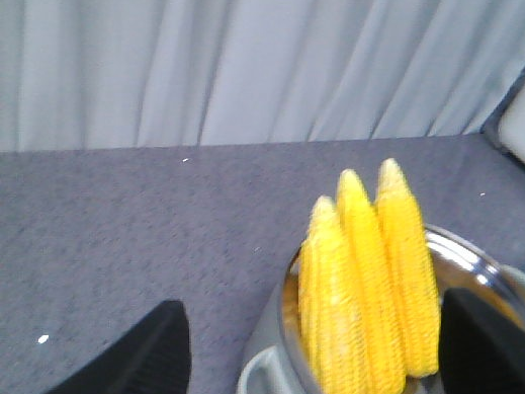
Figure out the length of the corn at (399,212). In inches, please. 7.3 inches
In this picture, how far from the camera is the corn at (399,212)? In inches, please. 16.8 inches
